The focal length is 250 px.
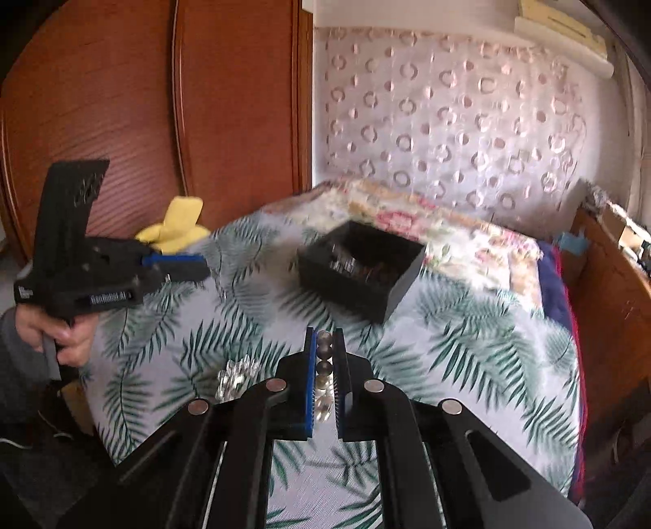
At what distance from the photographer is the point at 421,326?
286 mm

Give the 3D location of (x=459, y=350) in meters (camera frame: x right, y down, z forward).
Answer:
(0.158, 0.089, 0.253)

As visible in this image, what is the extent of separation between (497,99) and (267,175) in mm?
1775

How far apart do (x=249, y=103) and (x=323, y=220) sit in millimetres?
674

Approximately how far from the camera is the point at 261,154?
113.0 centimetres

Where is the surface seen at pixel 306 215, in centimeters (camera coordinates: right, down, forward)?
(-7.8, -26.2, 109.5)

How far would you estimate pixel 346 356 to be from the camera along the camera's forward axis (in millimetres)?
98

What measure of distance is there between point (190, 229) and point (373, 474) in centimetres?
75.6

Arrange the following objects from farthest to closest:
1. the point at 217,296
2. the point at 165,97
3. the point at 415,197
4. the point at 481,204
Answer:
the point at 481,204
the point at 415,197
the point at 165,97
the point at 217,296

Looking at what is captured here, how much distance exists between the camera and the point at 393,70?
147.2 cm

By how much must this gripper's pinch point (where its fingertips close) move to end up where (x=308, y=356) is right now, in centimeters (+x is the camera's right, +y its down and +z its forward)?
(-0.8, -0.3, -3.1)

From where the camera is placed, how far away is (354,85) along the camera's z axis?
1.710 m

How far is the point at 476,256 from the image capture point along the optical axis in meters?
0.929

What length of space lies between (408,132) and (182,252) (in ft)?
6.509

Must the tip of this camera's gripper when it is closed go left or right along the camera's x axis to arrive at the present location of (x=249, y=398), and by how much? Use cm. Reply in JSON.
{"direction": "left", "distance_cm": 2.5}

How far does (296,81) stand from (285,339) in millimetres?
1386

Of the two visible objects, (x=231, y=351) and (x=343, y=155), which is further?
(x=343, y=155)

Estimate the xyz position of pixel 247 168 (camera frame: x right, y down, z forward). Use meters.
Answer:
(-0.372, -0.511, 1.097)

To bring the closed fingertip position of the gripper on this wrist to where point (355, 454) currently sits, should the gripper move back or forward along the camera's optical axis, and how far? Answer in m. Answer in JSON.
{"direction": "forward", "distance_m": 0.042}

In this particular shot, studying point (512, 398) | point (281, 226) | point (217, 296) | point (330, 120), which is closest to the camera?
point (512, 398)

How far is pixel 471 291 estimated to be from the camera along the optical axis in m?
0.334

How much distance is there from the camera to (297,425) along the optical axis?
67 mm

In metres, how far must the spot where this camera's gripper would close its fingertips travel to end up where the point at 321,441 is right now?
0.120

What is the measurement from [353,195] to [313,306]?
1.152 metres

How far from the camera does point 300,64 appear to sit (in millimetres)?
1023
